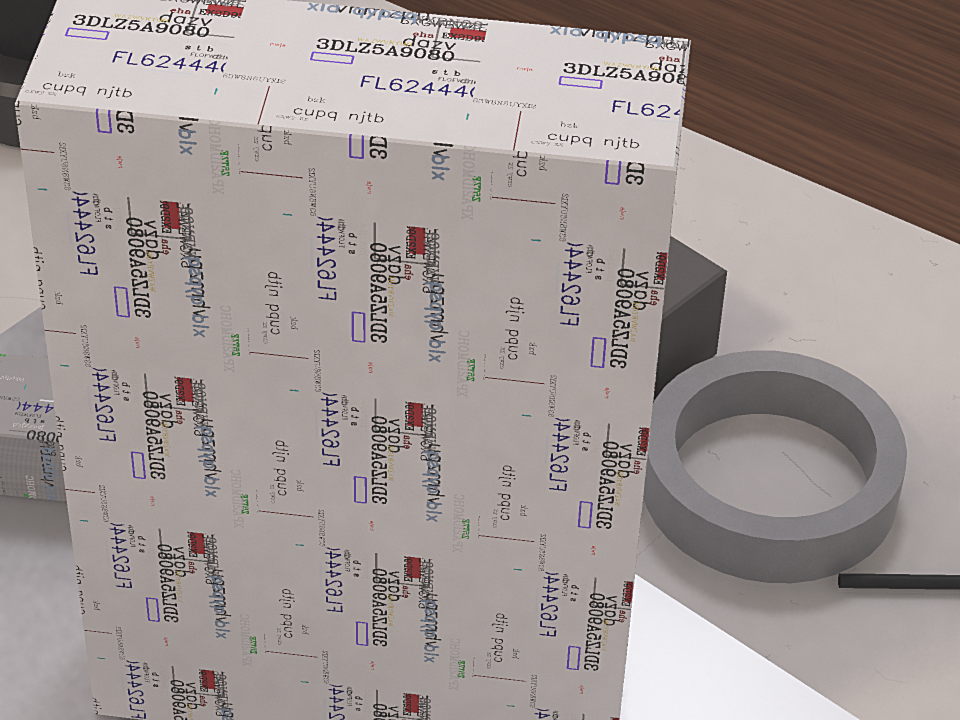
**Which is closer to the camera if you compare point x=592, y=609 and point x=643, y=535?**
It looks like point x=592, y=609 is nearer.

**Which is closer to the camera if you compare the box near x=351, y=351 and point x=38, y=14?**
It looks like the box near x=351, y=351 is nearer.

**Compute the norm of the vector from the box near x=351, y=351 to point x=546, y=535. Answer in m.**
My estimate is 0.09 metres.

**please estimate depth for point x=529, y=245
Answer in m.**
About 0.71 metres from the camera.

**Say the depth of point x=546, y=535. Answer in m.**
Close to 0.80 metres.

